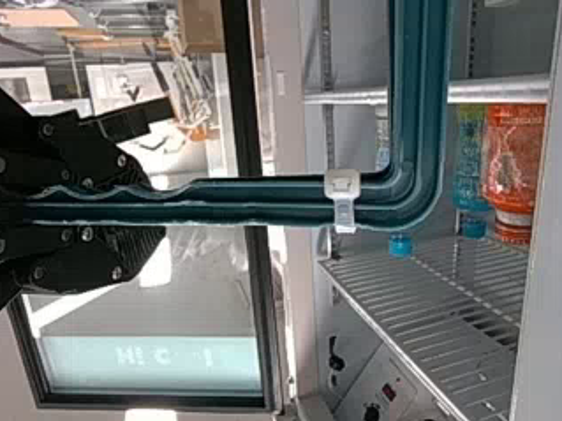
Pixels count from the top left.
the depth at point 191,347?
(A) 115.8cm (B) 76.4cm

B

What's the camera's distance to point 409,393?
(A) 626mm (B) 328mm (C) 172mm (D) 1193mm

A

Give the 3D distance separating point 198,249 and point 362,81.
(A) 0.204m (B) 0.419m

B

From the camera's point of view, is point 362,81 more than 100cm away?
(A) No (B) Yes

A

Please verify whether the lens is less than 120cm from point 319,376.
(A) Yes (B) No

A

